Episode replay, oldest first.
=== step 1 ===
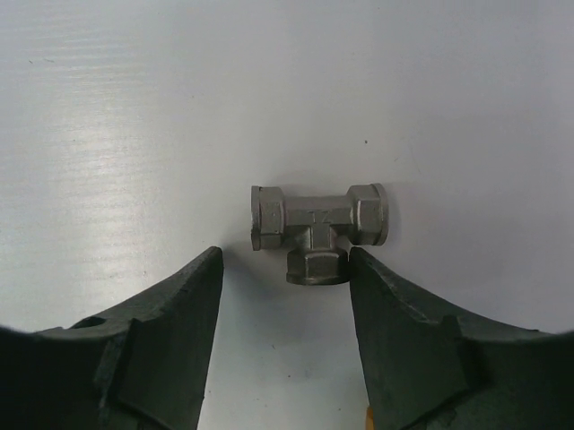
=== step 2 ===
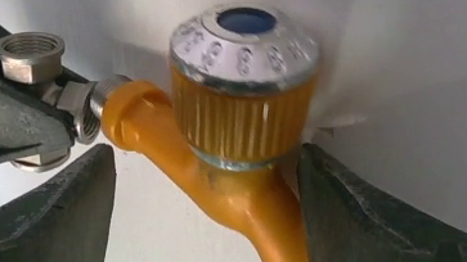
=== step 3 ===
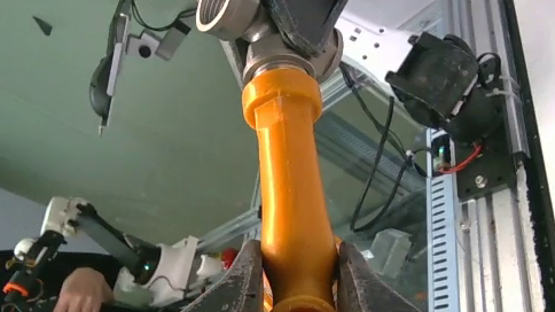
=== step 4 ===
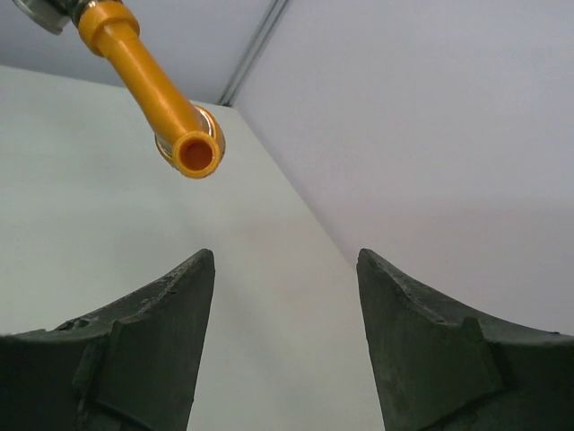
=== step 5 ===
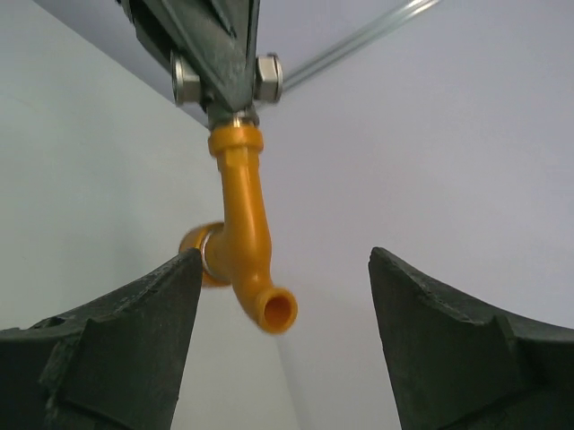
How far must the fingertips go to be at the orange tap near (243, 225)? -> I'd put it at 2.5 cm.
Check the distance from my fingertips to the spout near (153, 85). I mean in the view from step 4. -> The gap is 9.6 cm.
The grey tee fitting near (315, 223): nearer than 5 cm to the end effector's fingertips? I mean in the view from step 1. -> Yes.
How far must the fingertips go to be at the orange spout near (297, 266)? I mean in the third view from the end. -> I estimate 3.0 cm.
